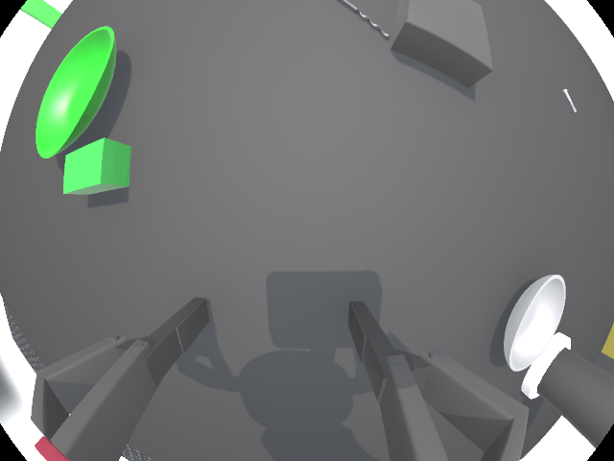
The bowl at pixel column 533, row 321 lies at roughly 121 millimeters from the camera.
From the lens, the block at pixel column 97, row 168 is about 88 millimeters away.
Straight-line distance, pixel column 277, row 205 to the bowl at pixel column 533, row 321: 248 millimeters.
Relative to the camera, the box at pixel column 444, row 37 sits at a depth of 78 millimeters.
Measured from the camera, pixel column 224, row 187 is 116 millimeters away.
